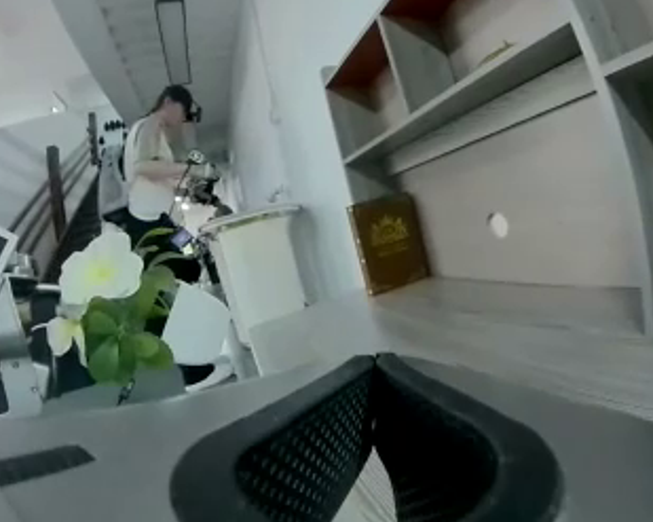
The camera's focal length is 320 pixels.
**Question:** The flowers seen at column 110, row 292 or point column 446, row 307: which one is farther away from the camera?
[a] point column 446, row 307 [b] the flowers seen at column 110, row 292
**Answer:** a

**Question:** I'd like to know the distance between point column 360, row 127 and the flowers seen at column 110, row 292.
[a] 431 millimeters [b] 722 millimeters [c] 1210 millimeters
**Answer:** b

**Question:** Work out which of point column 468, row 119 and point column 322, row 138 is closer to the camera.
[a] point column 322, row 138 [b] point column 468, row 119
**Answer:** b

**Question:** which is nearer, point column 599, row 296 or point column 360, row 127
[a] point column 360, row 127 [b] point column 599, row 296
**Answer:** b

**Question:** How far back from the lens is point column 417, row 7?
[a] 443 millimeters [b] 907 millimeters [c] 1857 millimeters
**Answer:** a

**Question:** I'd like to know the distance between point column 322, row 138 and point column 446, row 307.
[a] 1493 millimeters [b] 2444 millimeters [c] 912 millimeters
**Answer:** c

